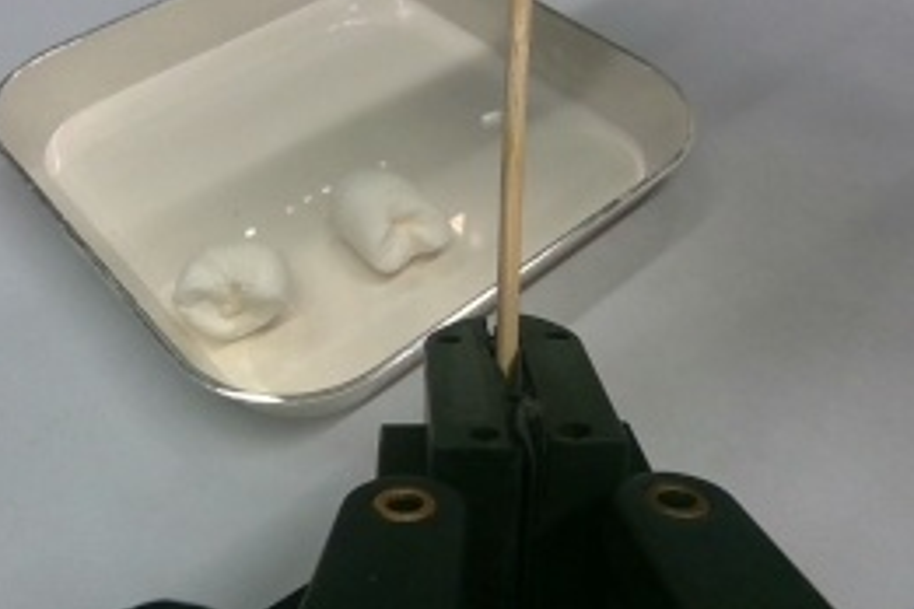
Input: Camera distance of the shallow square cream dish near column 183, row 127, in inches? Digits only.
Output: 8.9
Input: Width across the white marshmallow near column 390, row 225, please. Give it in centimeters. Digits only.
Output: 2.6
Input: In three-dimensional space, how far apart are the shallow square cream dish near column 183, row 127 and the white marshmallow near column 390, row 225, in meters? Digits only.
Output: 0.085
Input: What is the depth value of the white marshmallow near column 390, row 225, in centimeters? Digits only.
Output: 18.4
